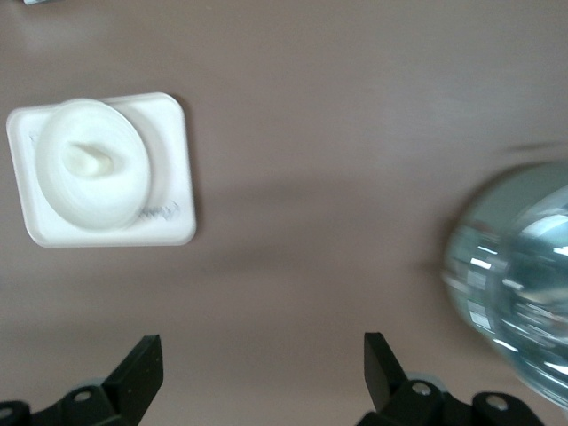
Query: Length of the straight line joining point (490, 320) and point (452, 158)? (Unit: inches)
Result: 7.9 inches
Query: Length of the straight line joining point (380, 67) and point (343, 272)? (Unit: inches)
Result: 10.8 inches
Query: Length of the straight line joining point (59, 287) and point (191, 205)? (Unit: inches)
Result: 11.8 inches
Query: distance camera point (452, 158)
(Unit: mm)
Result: 433 millimetres
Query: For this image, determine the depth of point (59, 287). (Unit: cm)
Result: 59.0 centimetres
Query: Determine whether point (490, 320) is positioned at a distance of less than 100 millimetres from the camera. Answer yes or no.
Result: no
